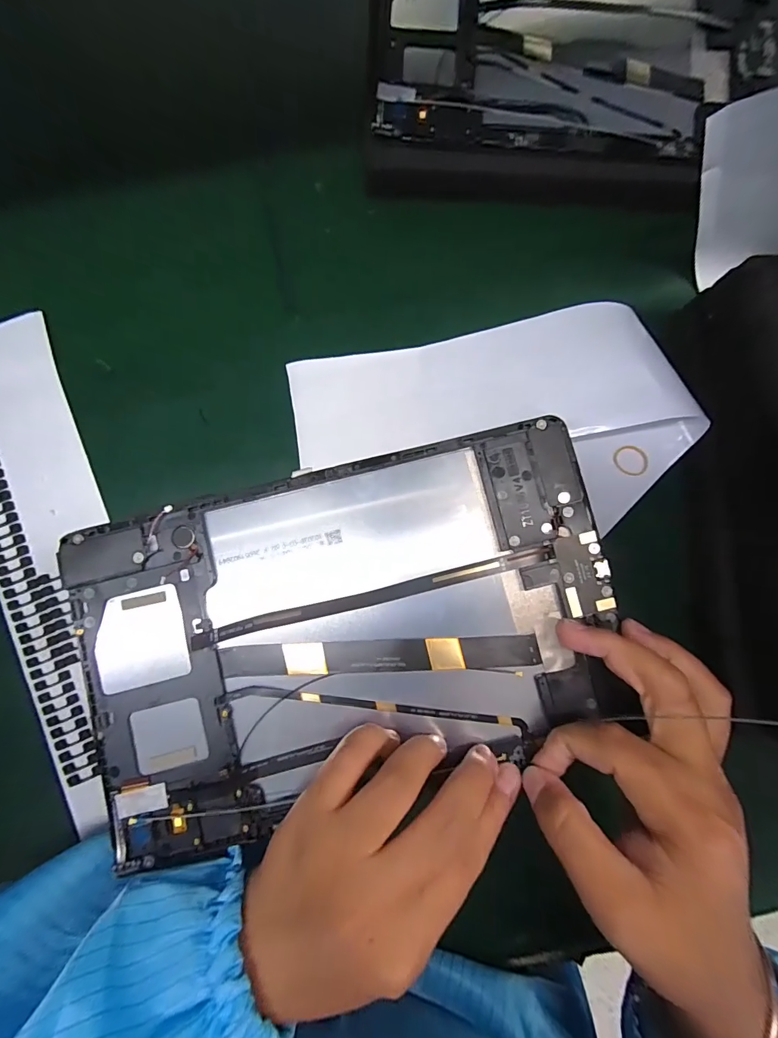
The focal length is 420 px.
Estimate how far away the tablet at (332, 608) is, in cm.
19.0
